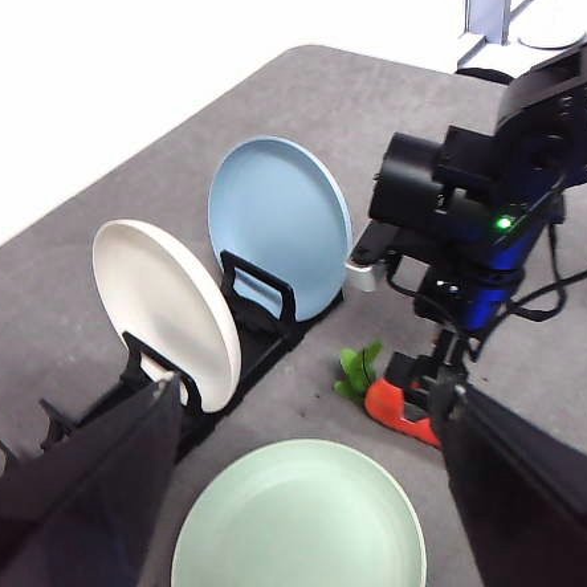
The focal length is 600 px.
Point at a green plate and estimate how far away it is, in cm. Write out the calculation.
Pixel: (298, 521)
Opposite edges: (188, 512), (415, 512)
Apparent span = 415 − 188 = 227 px
True span ≈ 19.1 cm
Depth = focal length × true span ÷ apparent span = 600 × 19.1 ÷ 227 = 50.5 cm
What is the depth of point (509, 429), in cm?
10.1
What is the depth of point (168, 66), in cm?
97.9
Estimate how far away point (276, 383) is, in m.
0.629
